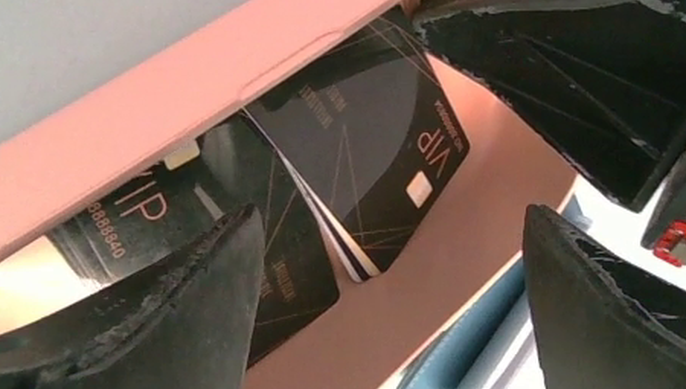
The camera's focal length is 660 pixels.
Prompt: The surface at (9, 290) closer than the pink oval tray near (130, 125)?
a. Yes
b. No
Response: b. No

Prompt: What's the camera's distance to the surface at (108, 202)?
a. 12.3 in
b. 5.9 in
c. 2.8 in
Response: b. 5.9 in

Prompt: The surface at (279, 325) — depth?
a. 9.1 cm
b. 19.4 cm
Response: b. 19.4 cm

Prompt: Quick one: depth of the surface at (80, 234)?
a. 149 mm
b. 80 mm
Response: a. 149 mm

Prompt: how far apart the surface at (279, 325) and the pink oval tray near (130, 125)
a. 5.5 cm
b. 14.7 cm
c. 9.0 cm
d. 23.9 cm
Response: c. 9.0 cm

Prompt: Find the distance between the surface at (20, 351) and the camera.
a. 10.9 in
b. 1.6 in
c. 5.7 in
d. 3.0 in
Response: d. 3.0 in

